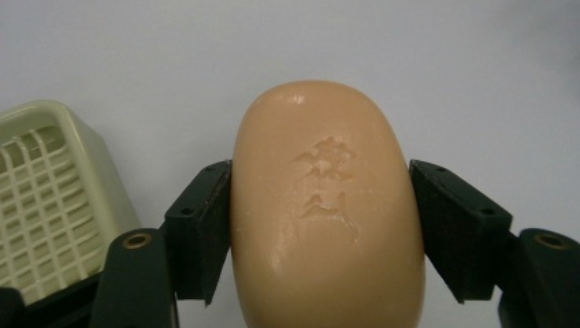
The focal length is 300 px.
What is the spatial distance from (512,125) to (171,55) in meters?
0.253

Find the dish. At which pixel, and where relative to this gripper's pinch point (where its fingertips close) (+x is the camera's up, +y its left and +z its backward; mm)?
[47,198], offset (-11, 141, -45)

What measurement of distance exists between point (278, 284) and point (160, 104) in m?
0.175

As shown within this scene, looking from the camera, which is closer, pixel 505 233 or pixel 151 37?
pixel 505 233

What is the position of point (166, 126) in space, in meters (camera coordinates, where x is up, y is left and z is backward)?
(0.025, 0.083, -0.197)

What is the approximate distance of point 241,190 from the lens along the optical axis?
0.278 feet

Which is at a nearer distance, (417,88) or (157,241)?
(157,241)

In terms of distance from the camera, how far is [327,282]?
70 millimetres

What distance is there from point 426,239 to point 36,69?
0.281 m

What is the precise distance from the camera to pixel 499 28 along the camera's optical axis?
0.825 feet

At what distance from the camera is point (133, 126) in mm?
197

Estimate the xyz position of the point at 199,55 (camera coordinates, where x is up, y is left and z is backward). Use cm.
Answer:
(8.4, 7.1, -22.9)

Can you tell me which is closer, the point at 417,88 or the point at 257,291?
the point at 257,291

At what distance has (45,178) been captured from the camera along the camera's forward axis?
0.164 m

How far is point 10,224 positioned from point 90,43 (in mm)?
153

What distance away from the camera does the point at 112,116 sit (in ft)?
0.657

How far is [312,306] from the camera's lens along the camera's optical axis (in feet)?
0.227

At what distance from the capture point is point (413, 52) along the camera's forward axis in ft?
0.771
